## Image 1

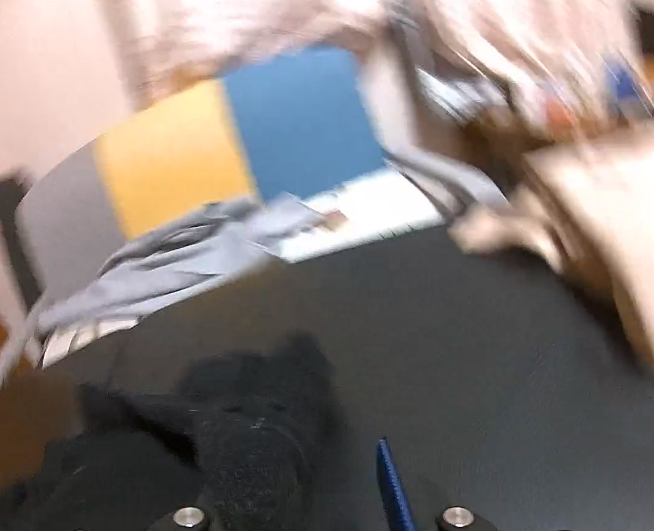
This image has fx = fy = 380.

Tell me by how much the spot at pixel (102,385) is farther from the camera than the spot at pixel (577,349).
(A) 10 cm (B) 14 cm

(B)

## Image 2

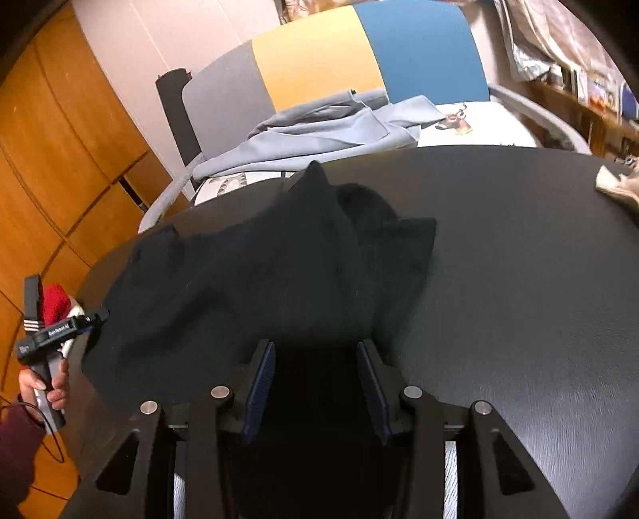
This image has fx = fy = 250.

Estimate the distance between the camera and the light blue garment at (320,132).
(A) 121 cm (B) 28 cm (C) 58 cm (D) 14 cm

(C)

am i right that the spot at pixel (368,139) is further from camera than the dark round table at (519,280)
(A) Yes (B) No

(A)

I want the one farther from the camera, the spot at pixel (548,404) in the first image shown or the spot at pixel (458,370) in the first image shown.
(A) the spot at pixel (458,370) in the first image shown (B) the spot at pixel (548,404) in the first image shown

(A)

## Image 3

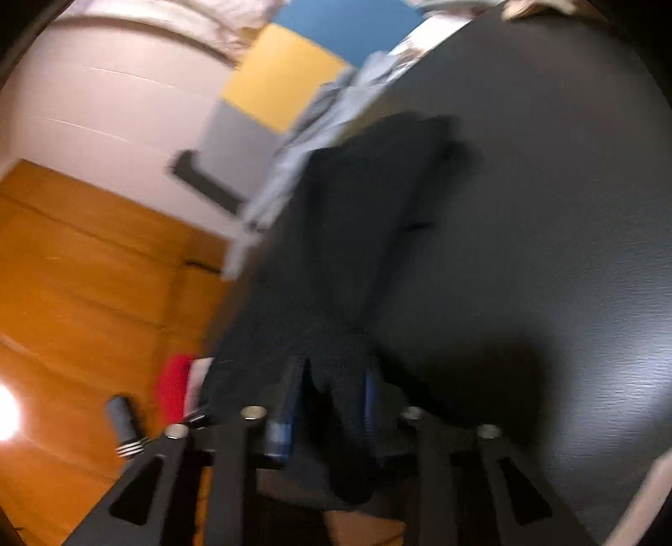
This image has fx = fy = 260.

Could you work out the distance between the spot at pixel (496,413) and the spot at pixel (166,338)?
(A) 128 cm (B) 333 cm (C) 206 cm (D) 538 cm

(A)

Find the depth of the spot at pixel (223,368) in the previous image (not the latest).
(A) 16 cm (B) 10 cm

(A)

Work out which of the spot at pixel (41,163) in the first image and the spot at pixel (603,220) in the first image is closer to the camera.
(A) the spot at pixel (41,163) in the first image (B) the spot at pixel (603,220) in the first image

(B)

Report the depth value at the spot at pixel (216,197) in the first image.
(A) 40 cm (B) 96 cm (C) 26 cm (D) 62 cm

(B)

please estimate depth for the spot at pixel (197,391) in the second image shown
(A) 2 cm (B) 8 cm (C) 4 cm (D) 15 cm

(D)

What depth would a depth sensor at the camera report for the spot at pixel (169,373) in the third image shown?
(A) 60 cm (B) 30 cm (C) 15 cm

(A)

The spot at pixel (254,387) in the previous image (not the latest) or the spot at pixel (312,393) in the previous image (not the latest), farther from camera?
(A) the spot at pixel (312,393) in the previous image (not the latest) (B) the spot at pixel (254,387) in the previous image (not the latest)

(A)

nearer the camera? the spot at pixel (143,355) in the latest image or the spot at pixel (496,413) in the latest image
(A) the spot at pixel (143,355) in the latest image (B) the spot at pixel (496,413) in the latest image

(B)

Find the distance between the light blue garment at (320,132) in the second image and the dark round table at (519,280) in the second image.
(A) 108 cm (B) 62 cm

(B)

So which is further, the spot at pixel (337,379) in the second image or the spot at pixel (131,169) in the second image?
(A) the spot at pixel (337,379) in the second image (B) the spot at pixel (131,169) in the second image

(B)

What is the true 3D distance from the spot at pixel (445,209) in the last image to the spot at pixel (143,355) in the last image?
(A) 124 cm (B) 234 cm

(A)

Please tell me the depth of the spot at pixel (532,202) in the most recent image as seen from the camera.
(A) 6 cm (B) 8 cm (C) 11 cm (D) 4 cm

(C)

